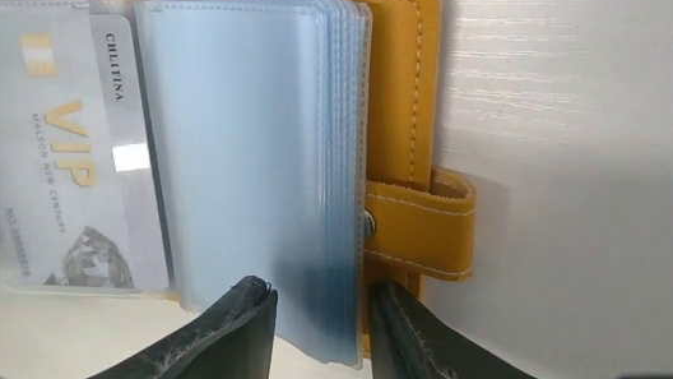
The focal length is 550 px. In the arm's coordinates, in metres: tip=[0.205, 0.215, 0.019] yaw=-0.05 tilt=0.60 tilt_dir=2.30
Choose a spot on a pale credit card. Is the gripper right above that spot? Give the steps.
Pale credit card: pixel (50, 126)
Going straight down, the gripper lands at: (320, 290)
Offset right in the picture ≈ -0.087 m
Offset up in the picture ≈ 0.036 m
Picture right, in the arm's axes = (cos(yaw), sin(yaw)) = (cos(-0.05), sin(-0.05)) = (0.999, -0.050)
Picture up, in the arm's axes = (-sin(yaw), cos(yaw)) = (0.050, 0.999)
Move = offset right × picture right + offset up × picture up = -0.087 × (0.999, -0.050) + 0.036 × (0.050, 0.999) = (-0.085, 0.040) m
New position = tip + move = (0.205, 0.215) + (-0.085, 0.040) = (0.120, 0.255) m
Distance to move = √((-0.085)² + 0.040²) = 0.094 m
Lined up (within 0.02 m)? 0.094 ≥ 0.02, so no
